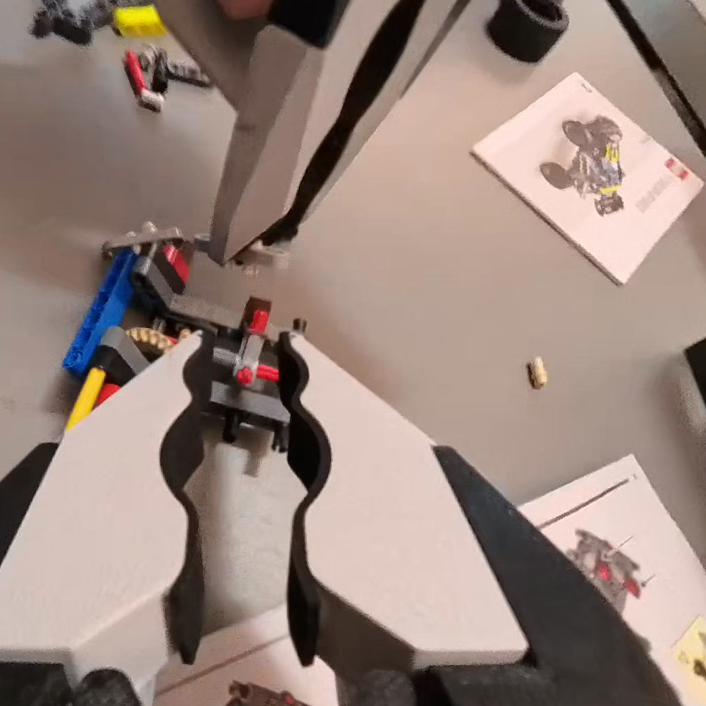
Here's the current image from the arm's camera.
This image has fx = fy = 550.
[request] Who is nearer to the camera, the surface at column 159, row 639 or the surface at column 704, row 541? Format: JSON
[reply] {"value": "surface at column 159, row 639"}
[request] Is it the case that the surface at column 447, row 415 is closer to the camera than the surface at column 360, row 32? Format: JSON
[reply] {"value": false}
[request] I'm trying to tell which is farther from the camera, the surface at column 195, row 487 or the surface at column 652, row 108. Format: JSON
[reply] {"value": "surface at column 652, row 108"}
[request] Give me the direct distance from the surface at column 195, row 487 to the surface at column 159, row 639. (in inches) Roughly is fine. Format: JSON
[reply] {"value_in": 4}
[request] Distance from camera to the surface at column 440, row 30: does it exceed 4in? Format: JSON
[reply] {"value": true}
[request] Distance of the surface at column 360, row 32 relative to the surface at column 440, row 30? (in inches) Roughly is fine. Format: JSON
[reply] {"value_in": 2}
